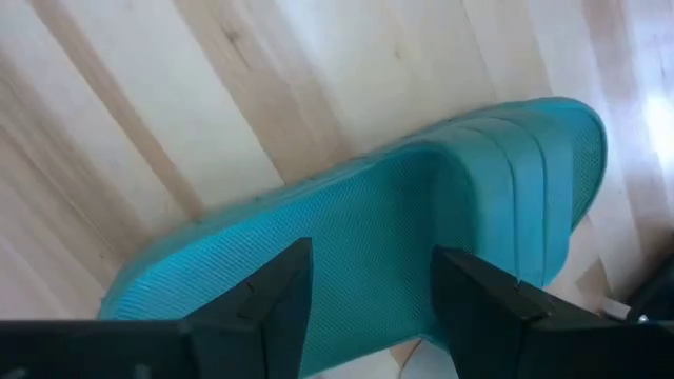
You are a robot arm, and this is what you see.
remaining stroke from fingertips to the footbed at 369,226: 4.0cm
